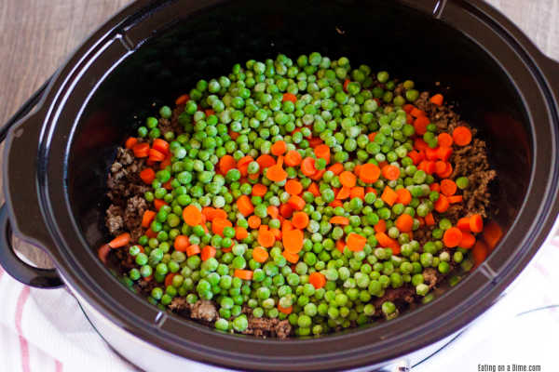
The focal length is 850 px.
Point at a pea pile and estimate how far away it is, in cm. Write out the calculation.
Pixel: (298, 197)
Edges: (100, 250), (466, 186)
Size in pixels = sqrt((466 - 100)^2 + (250 - 186)^2) = 372 px
Physical size ≈ 24.0 cm
Distance = focal length * physical size / size in pixels = 850 * 24.0 / 372 = 54.8 cm
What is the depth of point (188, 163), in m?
0.55
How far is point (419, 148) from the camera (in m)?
0.57
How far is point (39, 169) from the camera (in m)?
0.48
